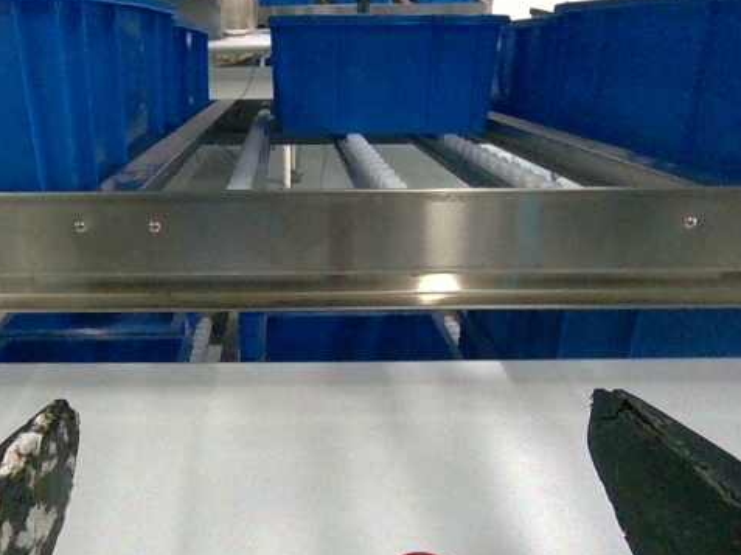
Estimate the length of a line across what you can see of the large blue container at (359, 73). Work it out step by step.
Actual size ≈ 31.4 cm
Opposite edges: (274, 73), (491, 73)
Size in the image = 491 - 274 = 217 px
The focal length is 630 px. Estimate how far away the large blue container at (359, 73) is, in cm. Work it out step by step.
Depth = focal length * actual size / size in the image = 630 * 31.4 / 217 = 91.2 cm
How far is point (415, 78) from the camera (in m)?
0.906
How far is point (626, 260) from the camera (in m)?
0.485
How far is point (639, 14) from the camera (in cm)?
66.8
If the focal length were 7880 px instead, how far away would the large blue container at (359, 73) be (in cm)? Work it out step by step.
Depth = focal length * actual size / size in the image = 7880 * 31.4 / 217 = 1140.2 cm
